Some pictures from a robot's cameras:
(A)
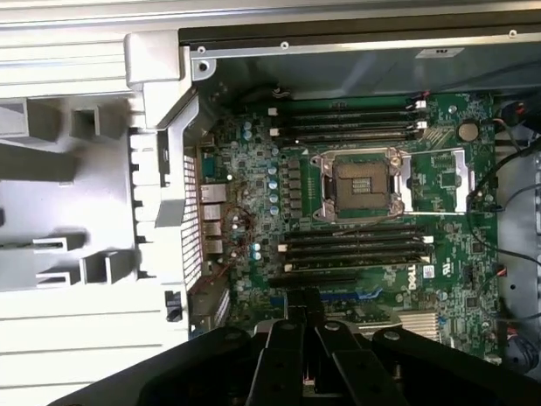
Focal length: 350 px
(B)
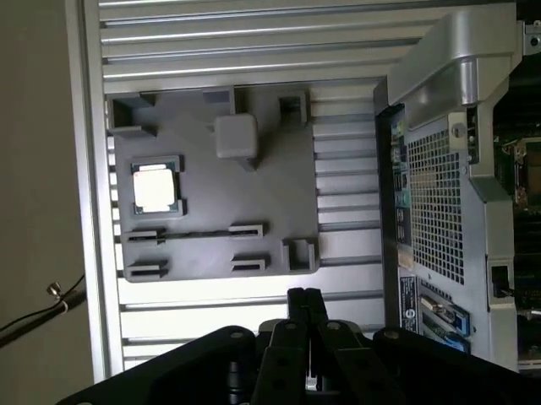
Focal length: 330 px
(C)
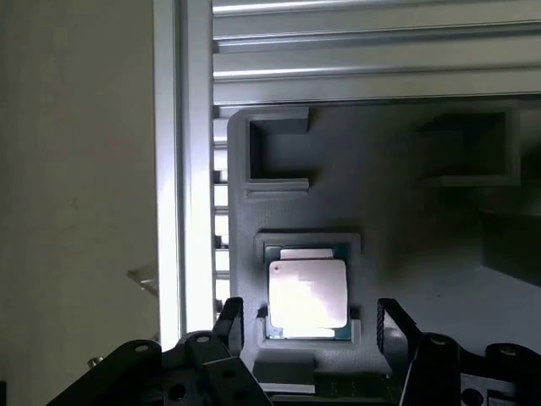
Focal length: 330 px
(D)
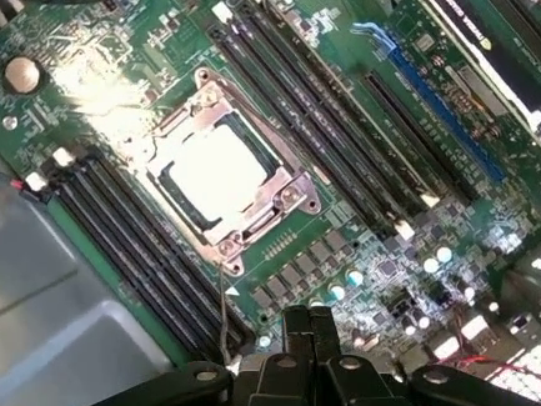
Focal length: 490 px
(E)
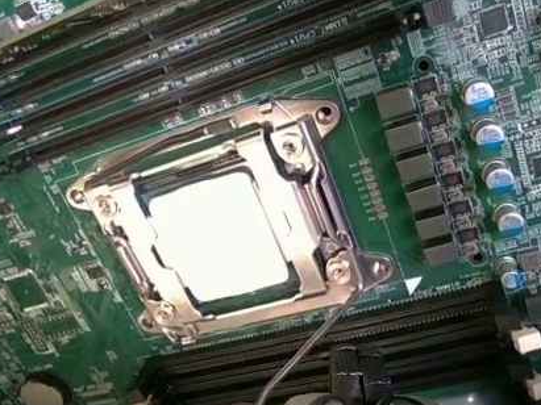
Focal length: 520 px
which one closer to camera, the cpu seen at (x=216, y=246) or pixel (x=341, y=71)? Pixel (x=341, y=71) is closest.
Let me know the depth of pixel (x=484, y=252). Maybe 167 millimeters.
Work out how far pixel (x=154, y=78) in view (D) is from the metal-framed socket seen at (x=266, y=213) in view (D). I'd say 99 millimeters.
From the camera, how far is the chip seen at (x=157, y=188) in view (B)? The chip seen at (x=157, y=188) in view (B) sits about 343 millimeters away.
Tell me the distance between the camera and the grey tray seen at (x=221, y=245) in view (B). The grey tray seen at (x=221, y=245) in view (B) sits about 359 millimeters away.
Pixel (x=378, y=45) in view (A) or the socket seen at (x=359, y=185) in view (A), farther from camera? Farther: the socket seen at (x=359, y=185) in view (A)
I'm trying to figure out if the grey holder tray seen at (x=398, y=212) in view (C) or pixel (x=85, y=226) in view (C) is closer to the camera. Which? The grey holder tray seen at (x=398, y=212) in view (C) is the nearer one.
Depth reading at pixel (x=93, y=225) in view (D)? It's roughly 281 millimeters from the lens.
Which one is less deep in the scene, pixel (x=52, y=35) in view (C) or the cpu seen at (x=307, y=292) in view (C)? The nearer one is the cpu seen at (x=307, y=292) in view (C).
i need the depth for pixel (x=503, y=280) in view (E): Close to 161 millimeters.
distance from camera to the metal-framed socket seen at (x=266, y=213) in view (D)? 271 millimeters.
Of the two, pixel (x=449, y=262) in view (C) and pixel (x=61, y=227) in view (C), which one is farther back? Pixel (x=61, y=227) in view (C), by depth.
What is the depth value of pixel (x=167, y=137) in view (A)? It's about 227 millimeters away.
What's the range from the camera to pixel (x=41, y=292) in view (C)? Somewhere near 1109 millimeters.
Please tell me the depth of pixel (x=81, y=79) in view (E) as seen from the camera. It's about 171 millimeters away.
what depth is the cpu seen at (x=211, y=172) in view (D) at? About 268 millimeters from the camera.
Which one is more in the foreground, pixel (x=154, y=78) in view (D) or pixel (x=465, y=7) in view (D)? It looks like pixel (x=465, y=7) in view (D) is nearer.
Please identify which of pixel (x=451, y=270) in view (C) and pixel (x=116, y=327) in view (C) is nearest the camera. Pixel (x=451, y=270) in view (C), it seems.
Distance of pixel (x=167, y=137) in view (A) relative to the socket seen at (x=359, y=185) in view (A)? About 207 millimeters, straight-line.
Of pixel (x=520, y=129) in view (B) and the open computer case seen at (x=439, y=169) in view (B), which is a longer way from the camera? The more distant is pixel (x=520, y=129) in view (B).
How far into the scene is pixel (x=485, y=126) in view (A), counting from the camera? It's roughly 356 millimeters from the lens.
